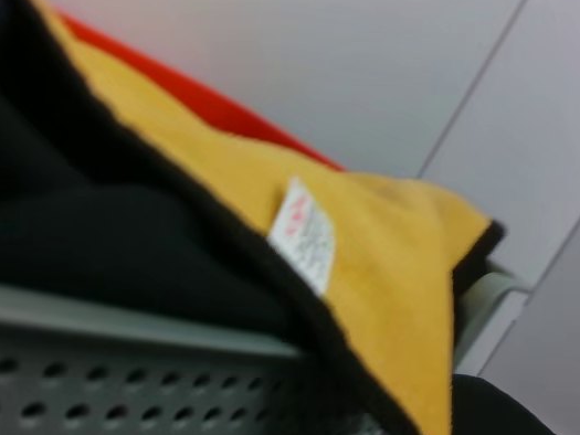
### How far off is point (513, 201) from whoever took this picture?
74.2 cm

### How far off is point (284, 54) from whoever took this picture?
45.4 cm

### How far off is point (132, 150) from whoever took this picture?
16.5 cm

### How far off is point (273, 106) from whoever took this picture?
47.1 cm

